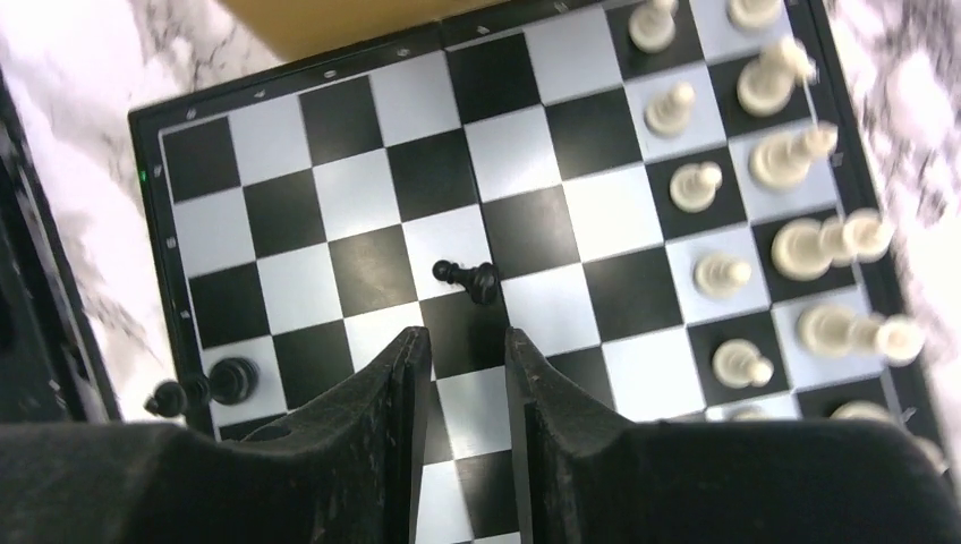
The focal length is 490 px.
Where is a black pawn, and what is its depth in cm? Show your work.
Location: (478, 278)
Edges: (440, 280), (499, 284)
Apparent size = √((499 − 440)² + (284 − 280)²) = 59 px
Actual size ≈ 2.3 cm
Distance from the camera = focal length × actual size / apparent size = 490 × 2.3 / 59 = 19.1 cm
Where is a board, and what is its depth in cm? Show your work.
Location: (449, 142)
Edges: (174, 350), (872, 189)
Apparent size = √((872 − 174)² + (350 − 189)²) = 716 px
Actual size ≈ 27.9 cm
Distance from the camera = focal length × actual size / apparent size = 490 × 27.9 / 716 = 19.1 cm
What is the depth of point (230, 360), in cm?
19.6
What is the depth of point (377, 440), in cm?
8.9
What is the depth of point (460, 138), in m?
0.193
